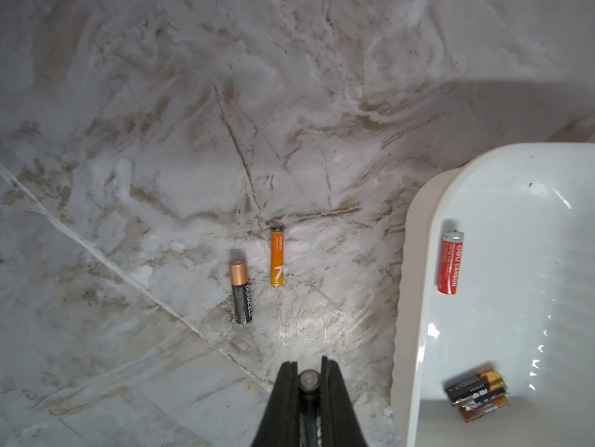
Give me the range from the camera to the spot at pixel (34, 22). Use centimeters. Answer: 19.4
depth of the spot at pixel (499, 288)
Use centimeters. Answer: 21.5
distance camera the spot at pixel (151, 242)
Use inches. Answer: 8.4
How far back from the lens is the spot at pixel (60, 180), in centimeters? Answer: 20.8
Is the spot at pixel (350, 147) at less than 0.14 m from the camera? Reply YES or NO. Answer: NO
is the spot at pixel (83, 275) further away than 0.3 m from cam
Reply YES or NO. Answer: NO
